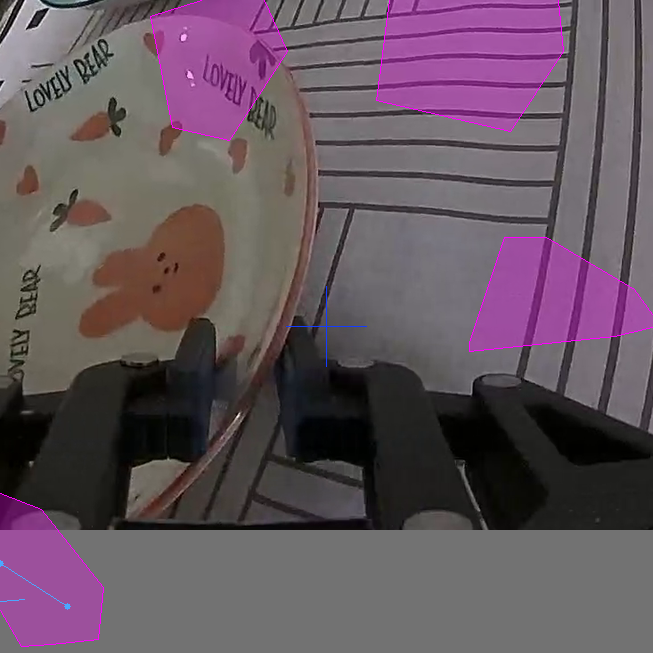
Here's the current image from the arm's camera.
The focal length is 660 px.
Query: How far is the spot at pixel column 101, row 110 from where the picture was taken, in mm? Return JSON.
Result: {"value_mm": 216}
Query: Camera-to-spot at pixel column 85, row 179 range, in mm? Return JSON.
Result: {"value_mm": 216}
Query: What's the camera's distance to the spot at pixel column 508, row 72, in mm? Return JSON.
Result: {"value_mm": 189}
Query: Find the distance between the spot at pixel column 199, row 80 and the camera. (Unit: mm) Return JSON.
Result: {"value_mm": 196}
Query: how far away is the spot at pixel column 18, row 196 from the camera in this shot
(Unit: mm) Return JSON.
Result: {"value_mm": 223}
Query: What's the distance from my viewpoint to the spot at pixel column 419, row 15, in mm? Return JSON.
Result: {"value_mm": 217}
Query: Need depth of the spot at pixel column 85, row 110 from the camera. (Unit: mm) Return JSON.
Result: {"value_mm": 219}
